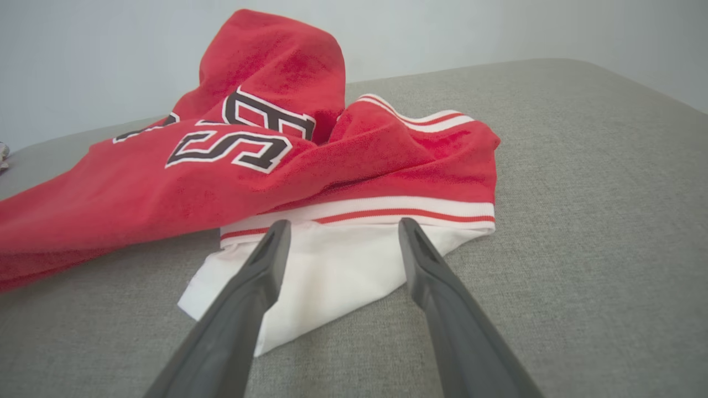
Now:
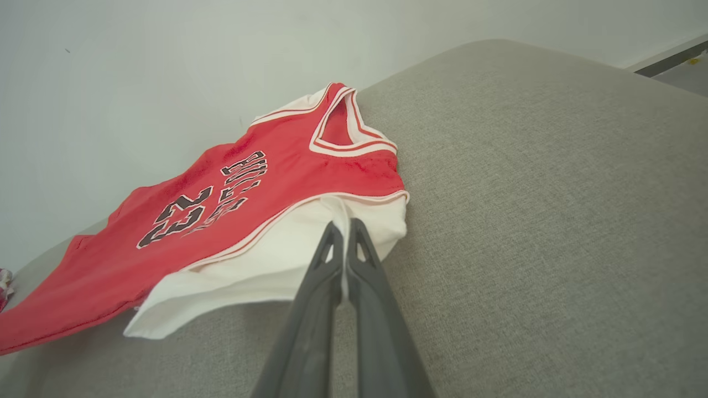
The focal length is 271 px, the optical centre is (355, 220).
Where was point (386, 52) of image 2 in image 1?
[467, 43]
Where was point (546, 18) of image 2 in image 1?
[629, 63]
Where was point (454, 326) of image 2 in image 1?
[572, 330]
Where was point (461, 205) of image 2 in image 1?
[577, 204]
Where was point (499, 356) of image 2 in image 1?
[626, 376]
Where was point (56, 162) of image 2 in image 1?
[86, 48]
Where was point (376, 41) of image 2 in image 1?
[461, 28]
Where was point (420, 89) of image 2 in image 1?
[514, 82]
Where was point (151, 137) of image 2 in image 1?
[196, 54]
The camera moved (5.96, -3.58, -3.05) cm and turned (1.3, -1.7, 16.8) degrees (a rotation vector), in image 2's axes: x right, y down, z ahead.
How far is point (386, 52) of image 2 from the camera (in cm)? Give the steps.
Match in image 1: (467, 43)
Lens distortion: small
Corrected for the turn = (467, 43) rotated by (-1.3, 1.7, -16.8) degrees = (420, 24)
Parallax in x = 420 - 386 = 34 px
Pixels from centre = 420 - 355 = 65 px
Depth = (focal length * move right - pixels from centre * move ahead) / parallax = (271 * 5.96 - 65 * (-3.05)) / 34 = (1615.16 - (-198.25)) / 34 = 1813.41 / 34 = 53.3 cm
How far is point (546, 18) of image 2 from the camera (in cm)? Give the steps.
Match in image 1: (629, 63)
Lens distortion: too large to triangulate
Depth ~ 53.9 cm
